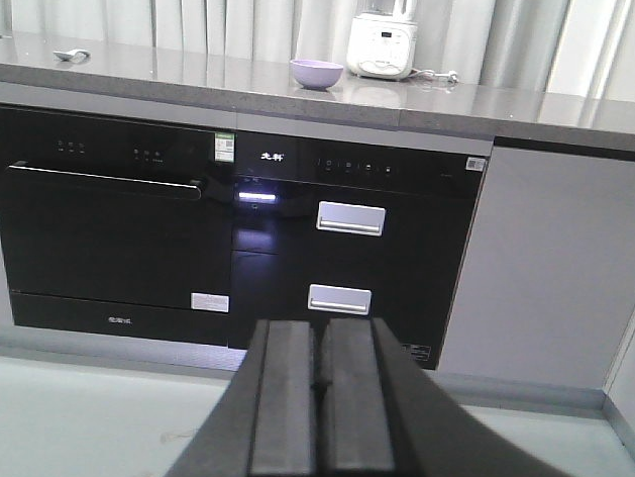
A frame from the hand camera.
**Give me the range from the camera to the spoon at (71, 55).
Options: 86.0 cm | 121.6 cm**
121.6 cm

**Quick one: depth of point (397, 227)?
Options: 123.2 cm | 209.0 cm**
123.2 cm

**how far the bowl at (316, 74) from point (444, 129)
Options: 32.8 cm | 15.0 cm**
32.8 cm

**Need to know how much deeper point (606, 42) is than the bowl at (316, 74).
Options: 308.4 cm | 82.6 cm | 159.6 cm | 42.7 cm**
42.7 cm

